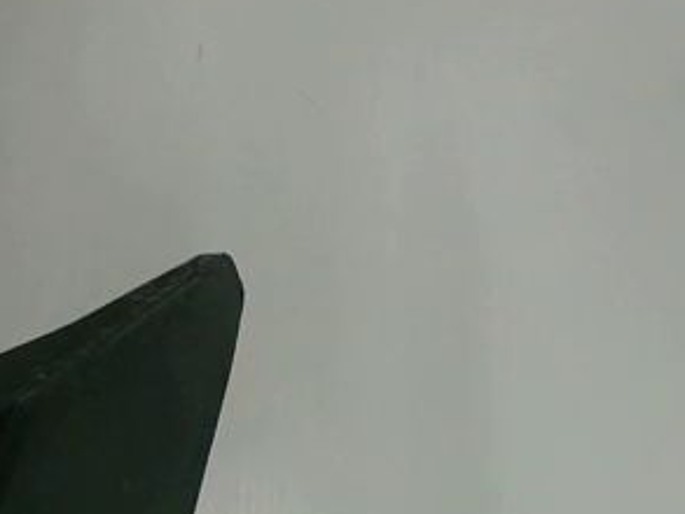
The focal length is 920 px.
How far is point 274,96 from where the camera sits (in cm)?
41.3

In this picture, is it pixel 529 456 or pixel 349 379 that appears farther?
pixel 529 456

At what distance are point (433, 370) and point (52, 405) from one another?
334 millimetres

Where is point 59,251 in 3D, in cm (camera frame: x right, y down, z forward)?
(-10.1, -0.3, 35.3)

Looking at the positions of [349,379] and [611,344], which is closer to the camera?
[349,379]

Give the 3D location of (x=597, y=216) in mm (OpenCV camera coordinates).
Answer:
(142, -22, 497)

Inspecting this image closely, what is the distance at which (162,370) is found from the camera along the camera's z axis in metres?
0.12

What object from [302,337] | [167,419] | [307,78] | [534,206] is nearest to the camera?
[167,419]

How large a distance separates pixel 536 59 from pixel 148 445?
426 mm

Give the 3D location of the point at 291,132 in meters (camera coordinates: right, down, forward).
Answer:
(-0.022, -0.056, 0.413)

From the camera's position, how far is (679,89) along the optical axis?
1.848 ft

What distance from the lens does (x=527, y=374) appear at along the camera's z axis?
17.59 inches

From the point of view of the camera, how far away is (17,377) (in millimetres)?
101

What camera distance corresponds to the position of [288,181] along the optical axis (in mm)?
407

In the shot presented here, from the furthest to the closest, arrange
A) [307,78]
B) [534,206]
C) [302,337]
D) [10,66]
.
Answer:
[534,206]
[307,78]
[302,337]
[10,66]

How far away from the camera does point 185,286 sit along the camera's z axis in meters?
0.13

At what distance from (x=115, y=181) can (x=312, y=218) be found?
0.08 metres

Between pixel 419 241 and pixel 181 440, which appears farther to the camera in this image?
pixel 419 241

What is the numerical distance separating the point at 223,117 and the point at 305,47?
0.06m

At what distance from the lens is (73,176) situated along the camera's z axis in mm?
362

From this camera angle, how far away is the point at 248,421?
14.71 inches

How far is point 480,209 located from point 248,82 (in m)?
0.13

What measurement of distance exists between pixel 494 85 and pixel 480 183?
0.06 meters
